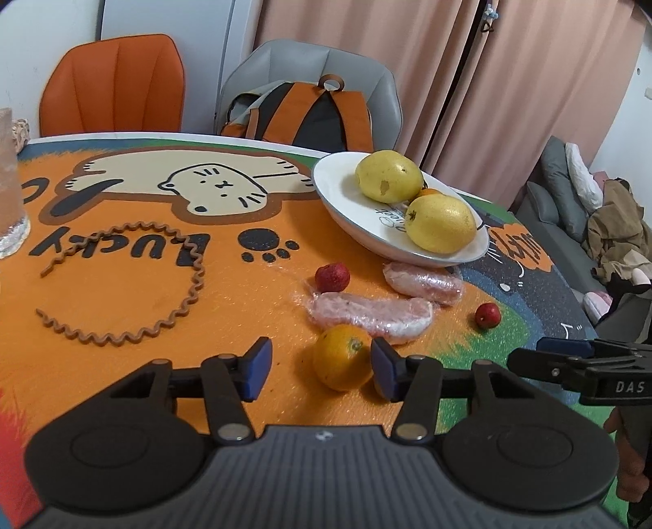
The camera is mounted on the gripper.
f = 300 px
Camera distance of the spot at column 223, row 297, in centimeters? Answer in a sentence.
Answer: The range from the camera to the spot at column 223, row 297 is 21.1 centimeters.
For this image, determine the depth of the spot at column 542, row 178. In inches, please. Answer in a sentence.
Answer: From the viewpoint of this photo, the spot at column 542, row 178 is 64.4 inches away.
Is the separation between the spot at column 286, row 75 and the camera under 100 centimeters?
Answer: Yes
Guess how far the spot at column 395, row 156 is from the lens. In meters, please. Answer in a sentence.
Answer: The camera is separated from the spot at column 395, row 156 by 0.321 meters.
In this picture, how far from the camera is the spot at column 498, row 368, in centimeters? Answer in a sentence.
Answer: The spot at column 498, row 368 lies at roughly 8.6 centimeters from the camera.
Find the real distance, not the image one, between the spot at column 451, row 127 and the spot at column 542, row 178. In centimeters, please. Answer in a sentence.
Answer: The spot at column 542, row 178 lies at a distance from the spot at column 451, row 127 of about 88.0 centimeters.
